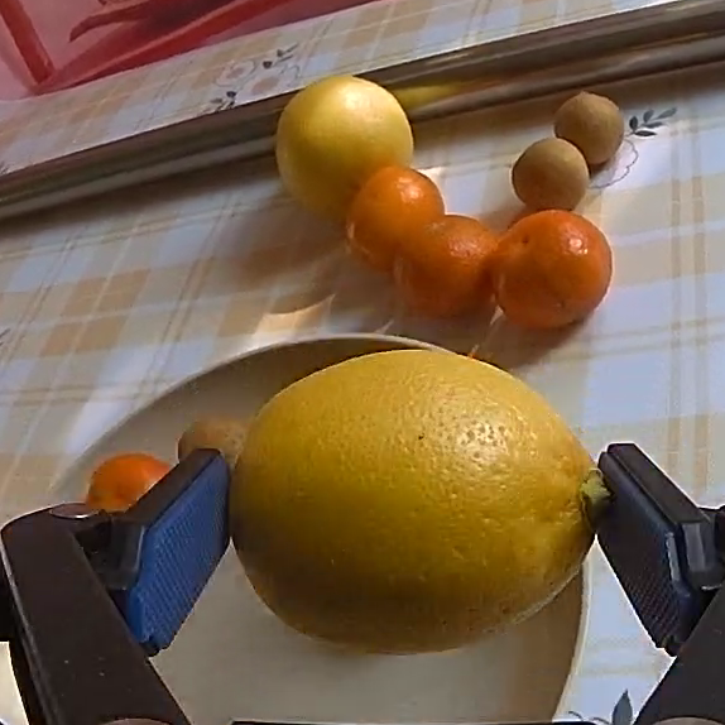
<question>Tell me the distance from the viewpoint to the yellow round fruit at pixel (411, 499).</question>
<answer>0.117 m</answer>
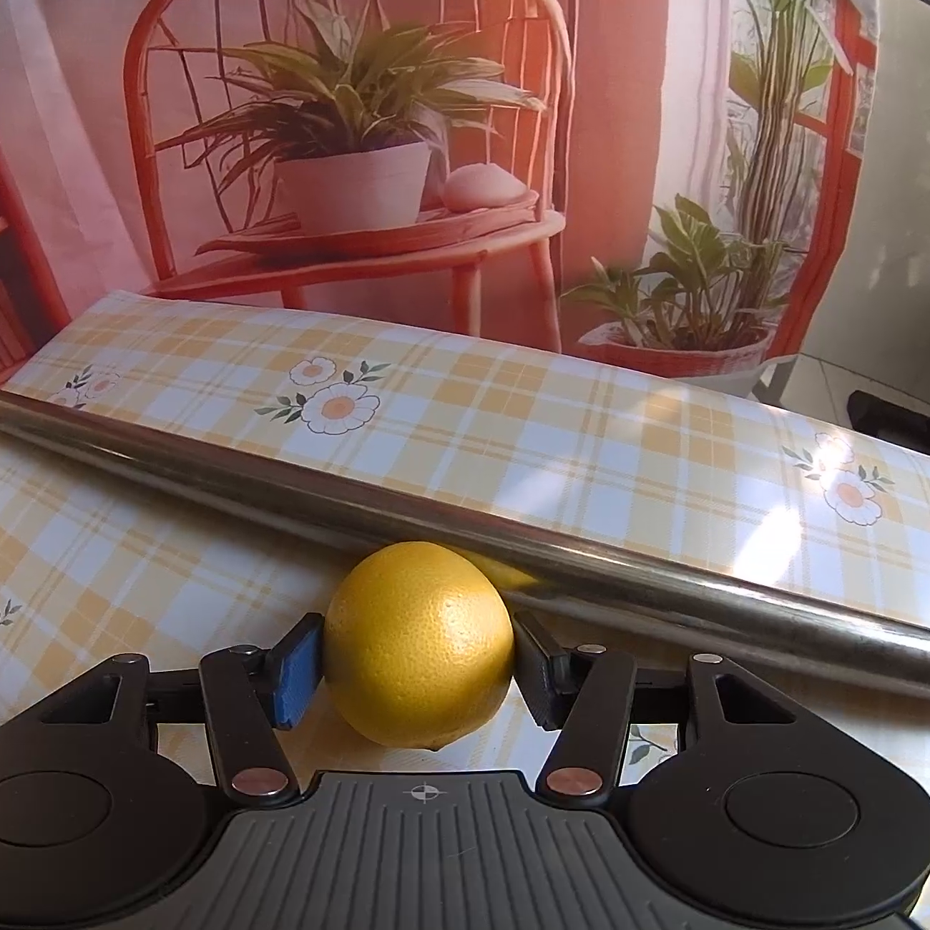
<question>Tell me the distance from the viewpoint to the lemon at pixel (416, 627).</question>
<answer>0.115 m</answer>
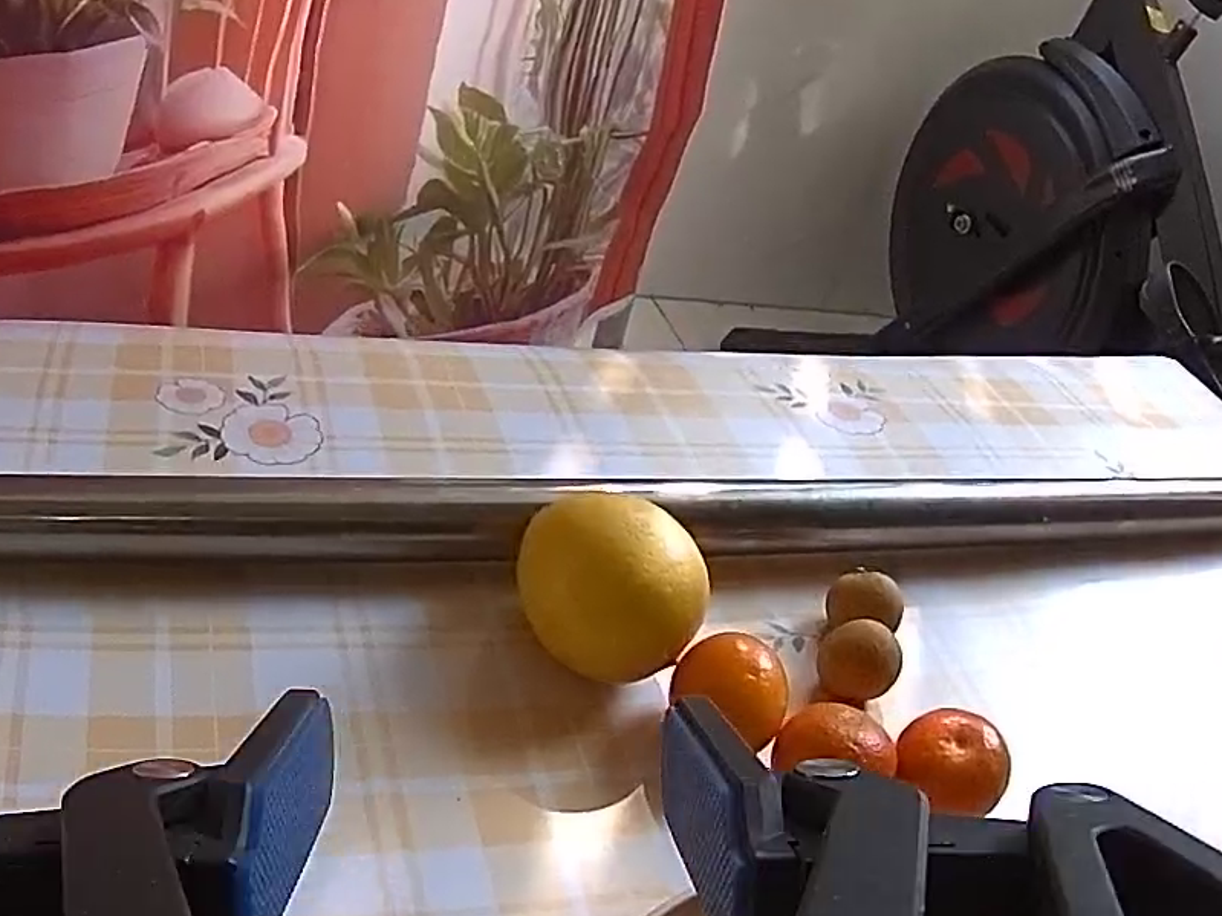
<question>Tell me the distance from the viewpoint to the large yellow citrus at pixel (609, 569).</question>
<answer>0.329 m</answer>
